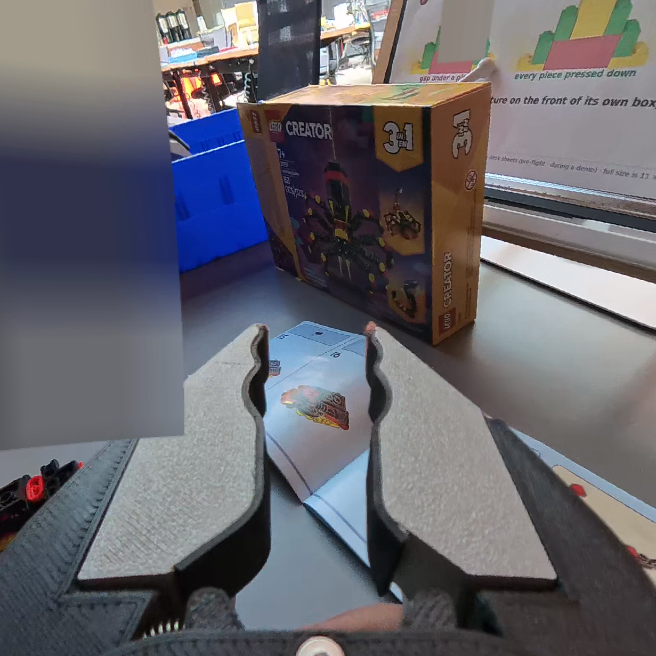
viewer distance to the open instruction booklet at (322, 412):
8.8 in.
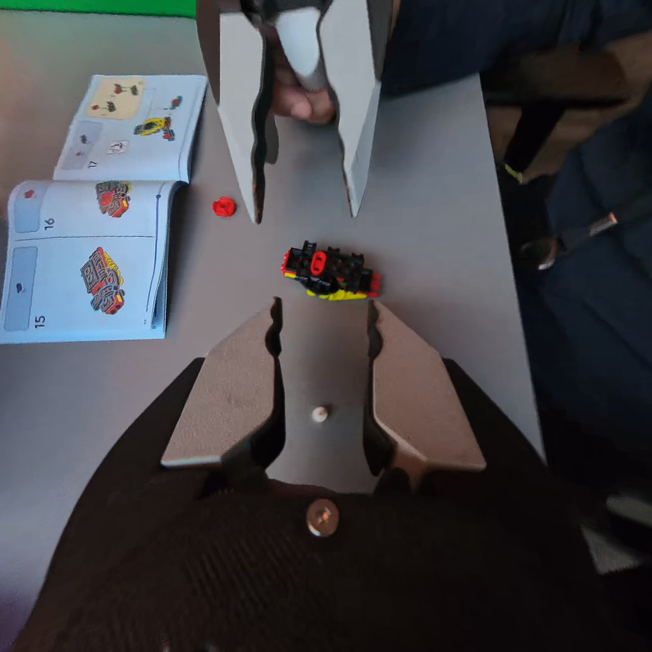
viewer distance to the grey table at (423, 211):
8.4 in.
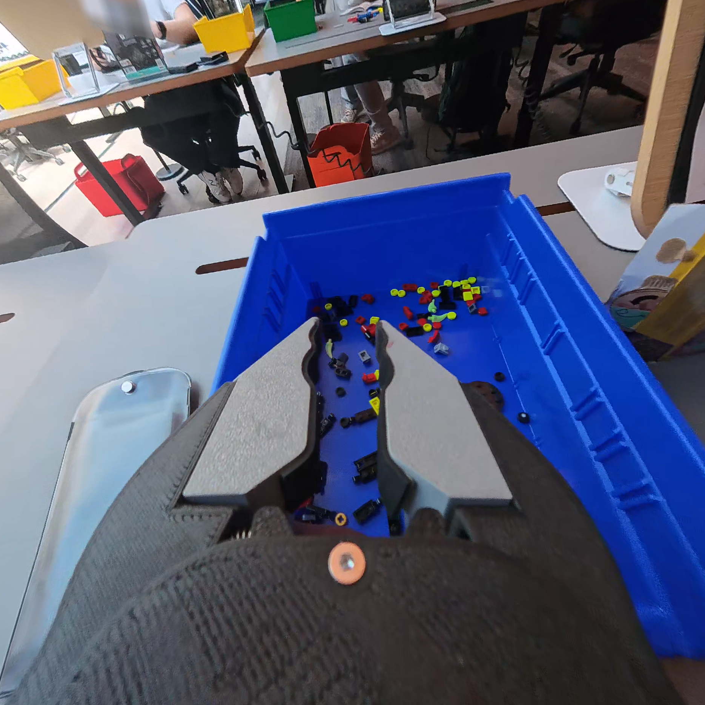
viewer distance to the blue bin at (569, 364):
7.2 in.
